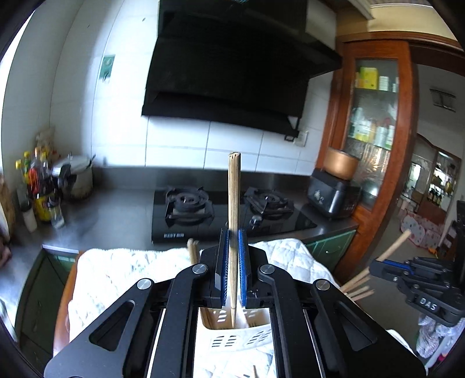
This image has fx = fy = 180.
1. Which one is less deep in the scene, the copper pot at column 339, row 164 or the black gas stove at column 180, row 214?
The black gas stove.
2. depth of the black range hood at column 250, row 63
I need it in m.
0.746 metres.
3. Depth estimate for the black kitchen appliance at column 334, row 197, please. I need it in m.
0.858 metres.
